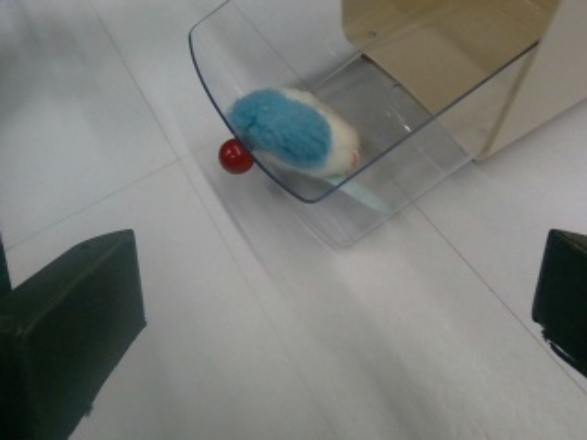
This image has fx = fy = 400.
The distance from the camera to the toy located at (294,129) is 170 millimeters.
The distance from the camera to the point at (575,193) is 191 millimeters.
The distance from the camera to the point at (118,154) is 243 millimeters.
The distance from the camera to the point at (309,380) is 167 millimeters.
